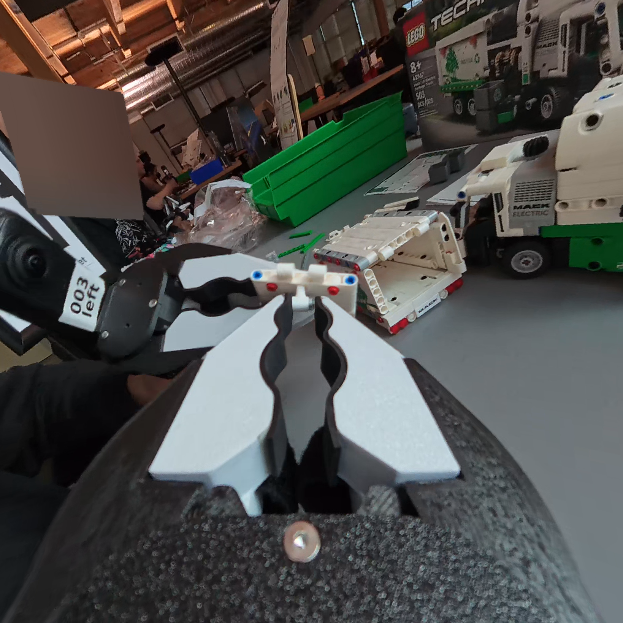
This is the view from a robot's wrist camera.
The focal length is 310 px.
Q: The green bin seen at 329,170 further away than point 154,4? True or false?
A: false
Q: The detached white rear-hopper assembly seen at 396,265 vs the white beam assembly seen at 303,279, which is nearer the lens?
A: the white beam assembly
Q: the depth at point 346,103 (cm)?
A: About 383.9cm from the camera.
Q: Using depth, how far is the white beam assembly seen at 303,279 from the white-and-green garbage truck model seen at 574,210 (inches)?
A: Estimated: 6.4in.
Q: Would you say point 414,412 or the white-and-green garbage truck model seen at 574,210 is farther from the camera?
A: The white-and-green garbage truck model seen at 574,210 is farther.
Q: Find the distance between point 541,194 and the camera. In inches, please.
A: Its depth is about 7.5in.
